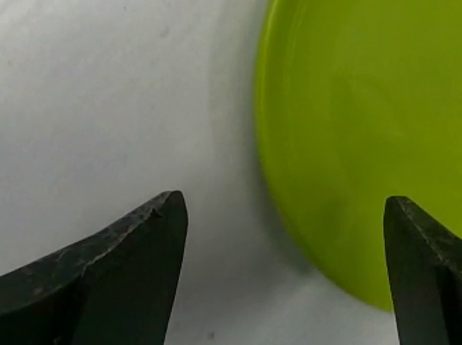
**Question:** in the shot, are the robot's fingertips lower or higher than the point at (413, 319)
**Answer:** Higher

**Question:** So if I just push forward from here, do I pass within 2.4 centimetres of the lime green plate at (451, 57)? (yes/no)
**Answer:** No

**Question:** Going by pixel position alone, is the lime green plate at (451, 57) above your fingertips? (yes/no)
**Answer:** Yes

